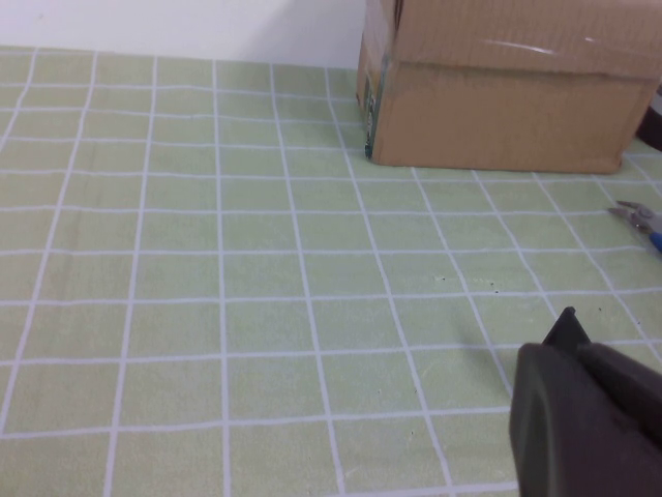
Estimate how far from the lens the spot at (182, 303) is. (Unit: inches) Seen from the camera, the spot at (182, 303) lies at a depth of 13.9 inches.
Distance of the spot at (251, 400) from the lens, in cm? The camera is separated from the spot at (251, 400) by 31.1 centimeters.
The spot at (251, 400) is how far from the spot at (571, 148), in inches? The real-world distance between the spot at (571, 148) and the spot at (251, 400) is approximately 12.4 inches.
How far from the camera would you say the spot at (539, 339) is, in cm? The spot at (539, 339) appears at a camera distance of 36.2 centimeters.
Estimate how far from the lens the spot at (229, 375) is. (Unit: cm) The spot at (229, 375) lies at roughly 32.1 centimeters from the camera.
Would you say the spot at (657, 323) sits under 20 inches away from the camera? Yes.
